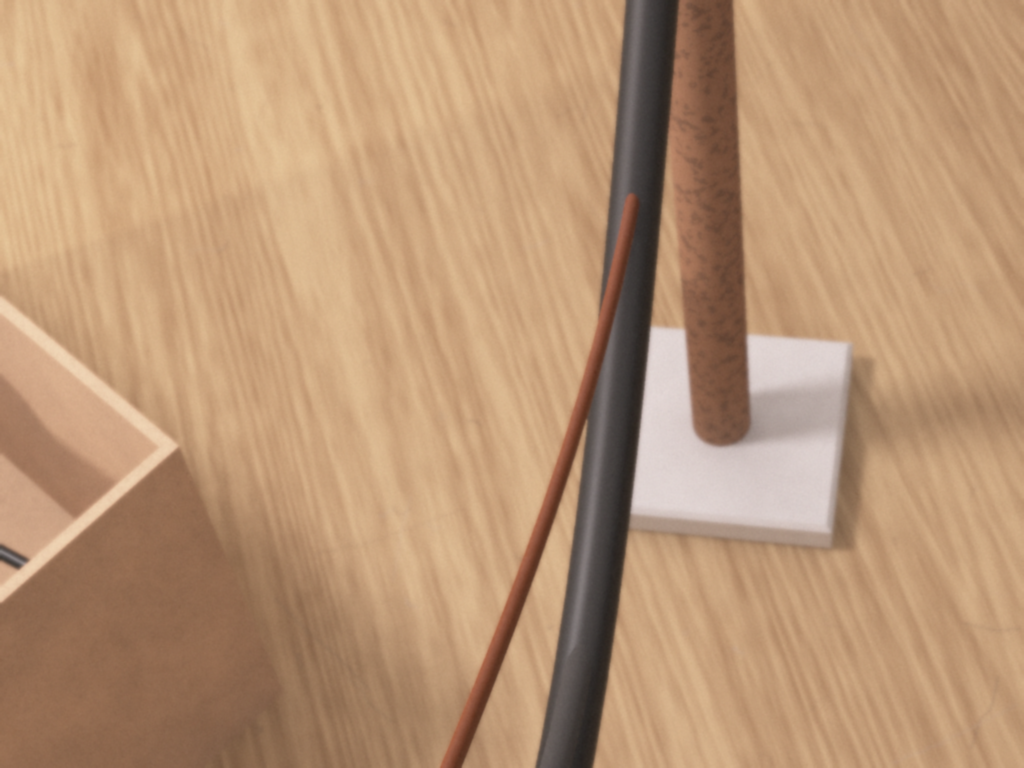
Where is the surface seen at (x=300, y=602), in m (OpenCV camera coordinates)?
(-0.079, 0.081, 0.872)

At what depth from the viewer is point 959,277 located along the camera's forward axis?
3.022 ft

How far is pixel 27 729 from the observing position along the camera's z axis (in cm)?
73.7

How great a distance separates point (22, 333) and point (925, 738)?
0.338 m

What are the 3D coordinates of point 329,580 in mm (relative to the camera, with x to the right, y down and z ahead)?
(-68, 74, 876)

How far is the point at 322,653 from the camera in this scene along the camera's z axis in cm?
86.0

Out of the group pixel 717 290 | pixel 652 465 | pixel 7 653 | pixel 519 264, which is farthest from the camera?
pixel 519 264

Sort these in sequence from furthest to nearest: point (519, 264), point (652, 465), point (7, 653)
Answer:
point (519, 264), point (652, 465), point (7, 653)

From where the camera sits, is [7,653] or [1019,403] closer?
[7,653]

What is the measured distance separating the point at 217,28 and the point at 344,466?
24.1 centimetres

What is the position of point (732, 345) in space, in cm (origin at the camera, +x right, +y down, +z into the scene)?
(7.7, -1.3, 81.9)

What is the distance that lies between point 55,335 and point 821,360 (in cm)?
31.0

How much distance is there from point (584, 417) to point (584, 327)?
0.394 metres

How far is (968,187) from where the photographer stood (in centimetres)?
94.5

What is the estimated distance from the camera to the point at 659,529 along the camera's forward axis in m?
0.869

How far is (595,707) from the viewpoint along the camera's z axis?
56.5cm

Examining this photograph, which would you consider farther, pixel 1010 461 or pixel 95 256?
pixel 95 256

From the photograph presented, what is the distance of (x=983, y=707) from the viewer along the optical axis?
2.690 feet

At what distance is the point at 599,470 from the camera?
586 millimetres

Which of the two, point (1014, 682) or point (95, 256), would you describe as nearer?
point (1014, 682)

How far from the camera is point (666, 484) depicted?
0.866m

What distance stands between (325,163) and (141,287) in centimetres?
9.5

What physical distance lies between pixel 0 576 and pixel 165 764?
119 mm
